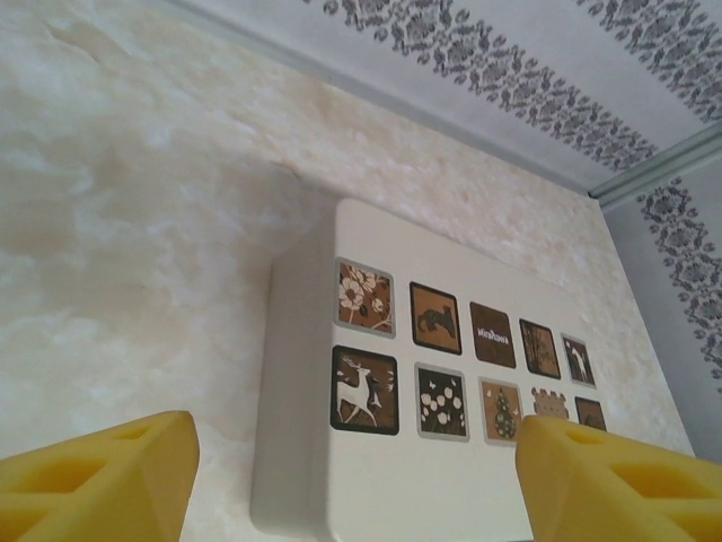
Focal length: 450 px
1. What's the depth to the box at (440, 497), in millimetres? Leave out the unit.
215
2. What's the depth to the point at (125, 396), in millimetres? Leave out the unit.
228
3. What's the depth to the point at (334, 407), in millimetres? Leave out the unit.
200
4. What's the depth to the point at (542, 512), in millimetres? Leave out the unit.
84
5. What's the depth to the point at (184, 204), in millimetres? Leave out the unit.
289
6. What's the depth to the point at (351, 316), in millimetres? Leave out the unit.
225
